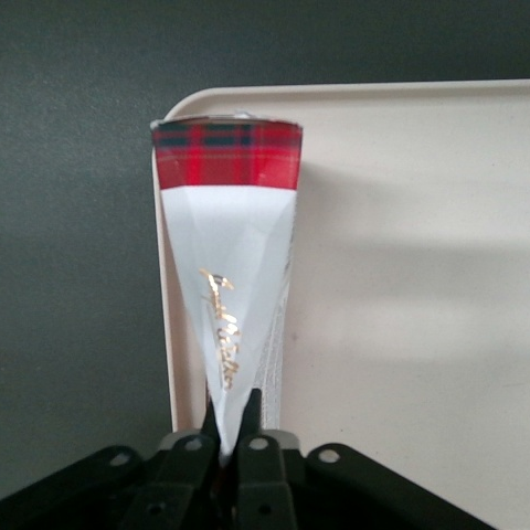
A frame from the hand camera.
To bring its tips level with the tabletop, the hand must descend 0.074 m.
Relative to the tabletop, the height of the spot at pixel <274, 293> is 0.101 m.
